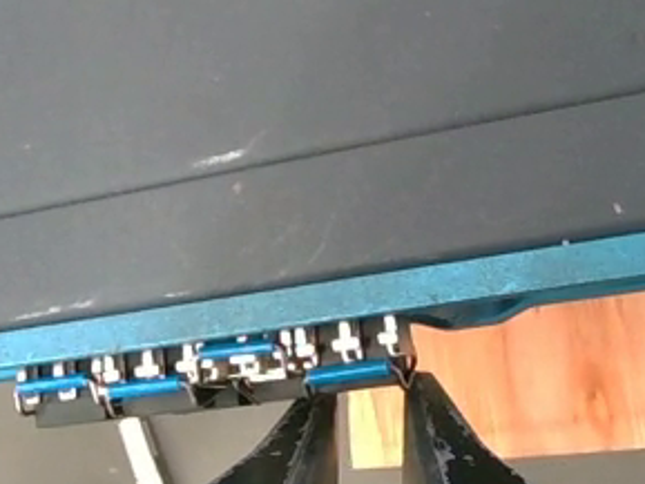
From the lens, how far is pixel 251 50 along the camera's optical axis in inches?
4.48

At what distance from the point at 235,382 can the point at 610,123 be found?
2.43 inches

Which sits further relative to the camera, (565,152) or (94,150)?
(94,150)

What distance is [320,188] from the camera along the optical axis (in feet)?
0.353

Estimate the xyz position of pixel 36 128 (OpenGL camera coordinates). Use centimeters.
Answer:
(-3.9, 1.5, -12.3)

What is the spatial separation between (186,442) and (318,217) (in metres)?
0.359

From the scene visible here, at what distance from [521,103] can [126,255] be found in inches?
2.11

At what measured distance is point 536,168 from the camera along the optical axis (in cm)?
9.9

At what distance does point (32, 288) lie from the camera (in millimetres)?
120

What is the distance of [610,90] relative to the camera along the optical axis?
0.322 ft

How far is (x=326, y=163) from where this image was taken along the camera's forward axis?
10.8 centimetres

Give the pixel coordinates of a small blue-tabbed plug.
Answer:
(353, 378)

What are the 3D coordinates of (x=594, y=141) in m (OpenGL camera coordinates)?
(0.031, 0.011, -0.097)

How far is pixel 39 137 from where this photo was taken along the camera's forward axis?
0.123m

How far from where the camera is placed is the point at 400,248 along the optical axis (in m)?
0.103

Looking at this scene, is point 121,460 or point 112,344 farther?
point 121,460

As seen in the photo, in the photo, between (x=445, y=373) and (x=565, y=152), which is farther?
(x=445, y=373)
